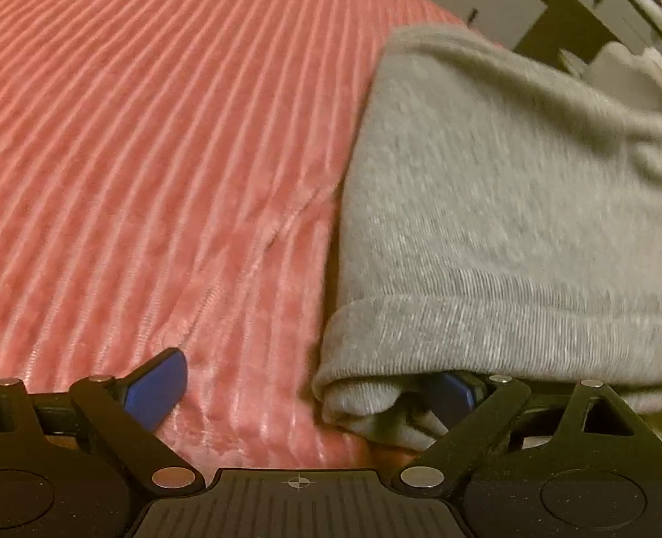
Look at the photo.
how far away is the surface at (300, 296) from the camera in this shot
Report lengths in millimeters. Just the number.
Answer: 178
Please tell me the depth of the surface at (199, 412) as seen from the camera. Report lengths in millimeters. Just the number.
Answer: 137
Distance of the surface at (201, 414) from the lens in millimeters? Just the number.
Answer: 137
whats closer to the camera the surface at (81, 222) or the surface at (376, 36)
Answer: surface at (81, 222)
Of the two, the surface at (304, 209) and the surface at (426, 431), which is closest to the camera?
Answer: surface at (426, 431)
